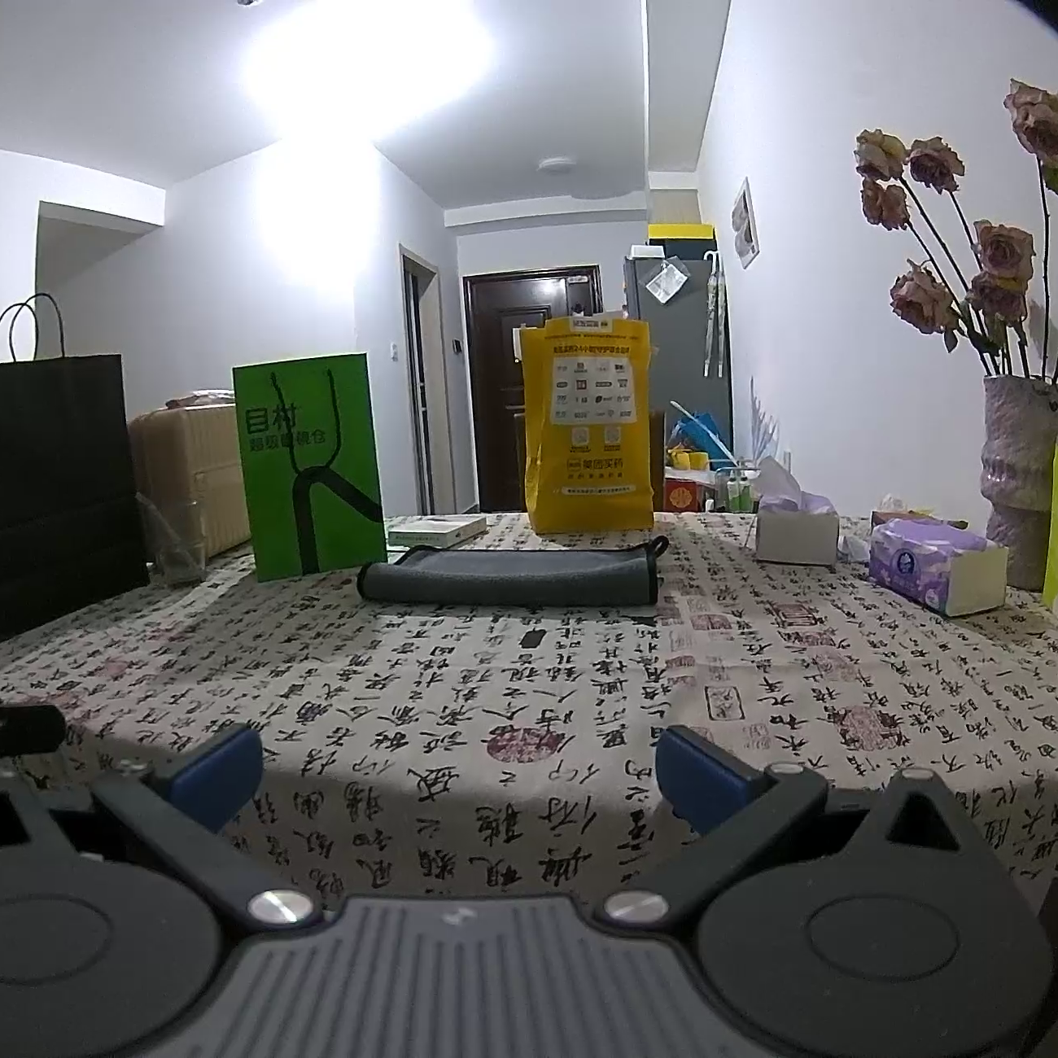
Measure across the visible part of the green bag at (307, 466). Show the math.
True size: about 17.0 cm
Opposite edges: (243, 473), (376, 459)
Size in pixels = sqrt((376 - 243)^2 + (473 - 459)^2) = 134 px
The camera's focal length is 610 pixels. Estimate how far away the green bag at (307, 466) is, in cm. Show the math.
Distance = focal length * true size / size in pixels = 610 * 17.0 / 134 = 77.4 cm
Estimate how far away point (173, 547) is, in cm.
75.8
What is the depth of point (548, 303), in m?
4.817
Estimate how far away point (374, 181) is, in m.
3.219
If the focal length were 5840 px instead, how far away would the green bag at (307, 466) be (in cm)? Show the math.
Distance = focal length * true size / size in pixels = 5840 * 17.0 / 134 = 740.9 cm
